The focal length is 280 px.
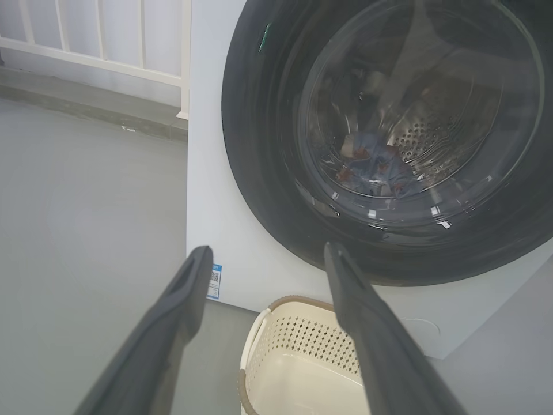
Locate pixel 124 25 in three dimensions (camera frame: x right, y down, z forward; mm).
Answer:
(-542, -650, 959)

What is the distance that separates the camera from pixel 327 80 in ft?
1.171

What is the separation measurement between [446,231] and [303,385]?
1.242ft

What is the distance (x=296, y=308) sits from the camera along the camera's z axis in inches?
20.33

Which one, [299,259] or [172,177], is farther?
[172,177]

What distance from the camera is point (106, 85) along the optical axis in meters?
1.201

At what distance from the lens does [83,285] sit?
1.975 feet

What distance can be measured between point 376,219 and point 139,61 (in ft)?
3.512

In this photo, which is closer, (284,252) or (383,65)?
(383,65)

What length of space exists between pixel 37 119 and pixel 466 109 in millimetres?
1549

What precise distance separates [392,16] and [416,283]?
1.197ft

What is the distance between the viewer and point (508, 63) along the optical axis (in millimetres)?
305

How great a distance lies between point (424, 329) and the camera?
55.1 cm

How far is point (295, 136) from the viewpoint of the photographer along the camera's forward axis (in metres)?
0.395

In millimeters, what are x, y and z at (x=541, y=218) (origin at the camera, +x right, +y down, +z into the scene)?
(341, 14, 349)

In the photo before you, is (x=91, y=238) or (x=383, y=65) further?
(x=91, y=238)

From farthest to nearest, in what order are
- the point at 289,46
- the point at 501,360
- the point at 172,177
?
the point at 172,177 > the point at 501,360 > the point at 289,46

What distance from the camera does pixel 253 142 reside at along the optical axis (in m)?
0.370

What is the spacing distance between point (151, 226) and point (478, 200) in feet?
2.448

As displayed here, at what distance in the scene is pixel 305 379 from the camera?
53.6cm

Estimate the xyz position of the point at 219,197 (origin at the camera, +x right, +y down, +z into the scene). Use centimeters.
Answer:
(-9.3, -1.6, 45.9)

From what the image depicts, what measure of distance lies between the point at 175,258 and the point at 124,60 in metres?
0.843

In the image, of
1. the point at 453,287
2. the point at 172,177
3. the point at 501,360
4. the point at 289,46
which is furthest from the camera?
the point at 172,177
